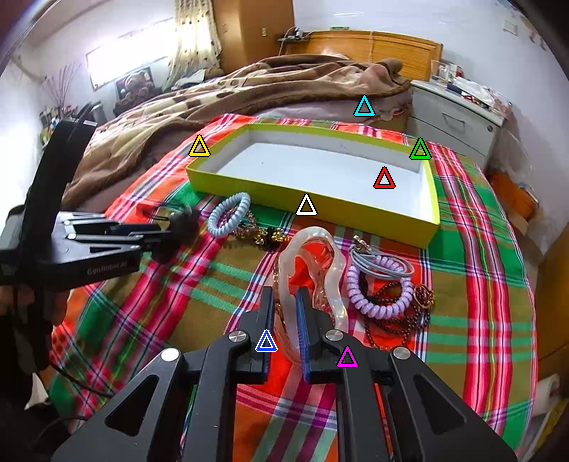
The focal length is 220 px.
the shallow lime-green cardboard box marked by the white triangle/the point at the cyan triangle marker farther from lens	point at the cyan triangle marker
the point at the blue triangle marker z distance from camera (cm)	7.9
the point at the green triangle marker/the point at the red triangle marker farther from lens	point at the green triangle marker
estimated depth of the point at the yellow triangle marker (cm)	34.7
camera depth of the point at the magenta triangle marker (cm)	6.6
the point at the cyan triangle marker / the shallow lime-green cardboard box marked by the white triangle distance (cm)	64.1
